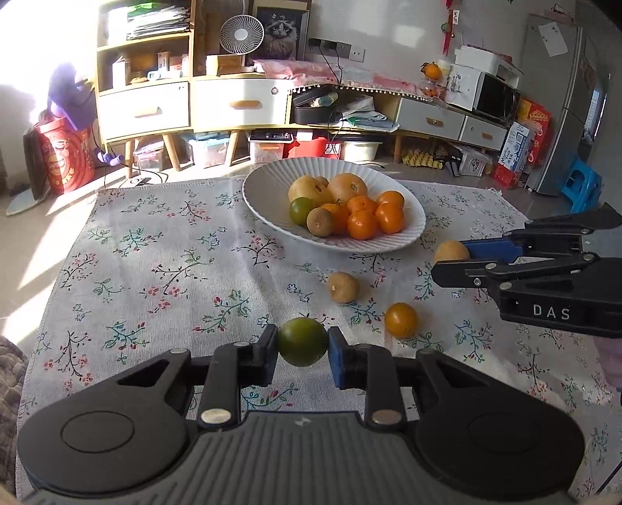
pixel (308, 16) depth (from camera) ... 0.945 metres
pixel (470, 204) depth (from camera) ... 0.444 metres
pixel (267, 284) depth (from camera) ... 0.244 metres
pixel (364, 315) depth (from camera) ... 0.238 metres
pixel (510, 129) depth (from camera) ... 1.350 metres
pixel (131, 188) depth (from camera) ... 0.344 metres
